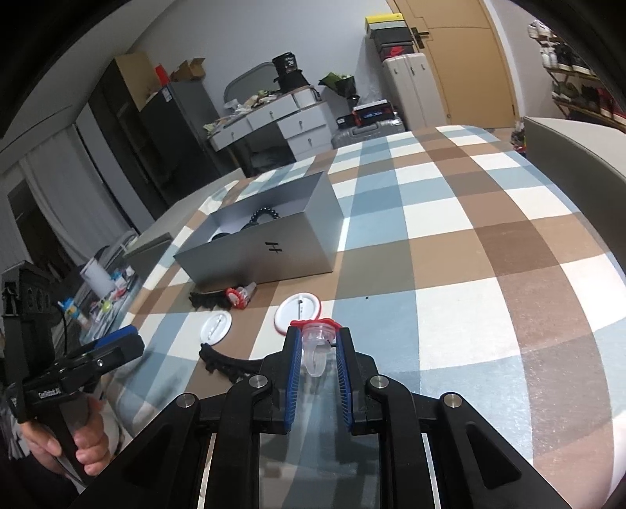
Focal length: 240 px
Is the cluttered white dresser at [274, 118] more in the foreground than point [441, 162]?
No
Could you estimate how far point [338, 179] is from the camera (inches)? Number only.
15.6
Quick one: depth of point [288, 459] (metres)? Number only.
0.108
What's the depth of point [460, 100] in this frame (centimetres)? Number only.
141.7
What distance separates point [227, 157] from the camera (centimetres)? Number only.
192.6
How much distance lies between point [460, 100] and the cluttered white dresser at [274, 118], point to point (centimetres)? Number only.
158.8
